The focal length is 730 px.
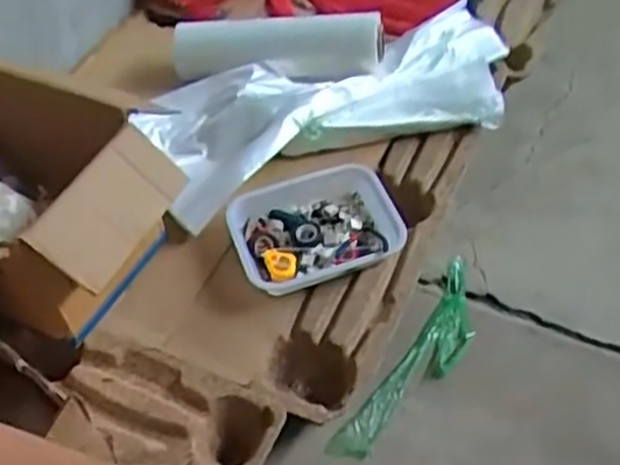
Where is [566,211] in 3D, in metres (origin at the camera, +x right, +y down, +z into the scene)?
(0.607, -0.050, 1.745)

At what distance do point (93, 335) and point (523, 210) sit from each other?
1.016 m

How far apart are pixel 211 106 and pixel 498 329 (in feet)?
2.617

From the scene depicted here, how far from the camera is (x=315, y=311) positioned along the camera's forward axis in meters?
1.432

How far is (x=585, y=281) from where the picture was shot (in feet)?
5.238

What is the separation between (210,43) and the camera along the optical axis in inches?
66.91

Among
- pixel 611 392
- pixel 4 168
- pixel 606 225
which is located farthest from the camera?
pixel 606 225

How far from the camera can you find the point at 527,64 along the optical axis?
76.20 inches

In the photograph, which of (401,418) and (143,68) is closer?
(401,418)

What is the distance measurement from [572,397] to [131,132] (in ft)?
3.139

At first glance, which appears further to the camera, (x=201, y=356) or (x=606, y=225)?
(x=606, y=225)

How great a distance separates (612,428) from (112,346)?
3.073ft

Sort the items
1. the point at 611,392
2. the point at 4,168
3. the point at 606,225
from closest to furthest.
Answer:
the point at 611,392 → the point at 4,168 → the point at 606,225

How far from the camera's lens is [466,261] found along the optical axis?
1.627 meters

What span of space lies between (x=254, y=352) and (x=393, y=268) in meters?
0.324

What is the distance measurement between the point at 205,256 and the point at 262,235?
12.5 cm

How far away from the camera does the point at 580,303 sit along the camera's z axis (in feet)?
5.135

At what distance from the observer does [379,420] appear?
55.99 inches

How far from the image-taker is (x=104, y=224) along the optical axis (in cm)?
123.3

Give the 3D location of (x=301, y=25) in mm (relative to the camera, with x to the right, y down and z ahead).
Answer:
(-20, -473, 1667)

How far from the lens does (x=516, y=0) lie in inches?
83.60

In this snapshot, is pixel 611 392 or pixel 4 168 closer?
pixel 611 392

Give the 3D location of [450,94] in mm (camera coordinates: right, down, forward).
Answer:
(314, -308, 1646)
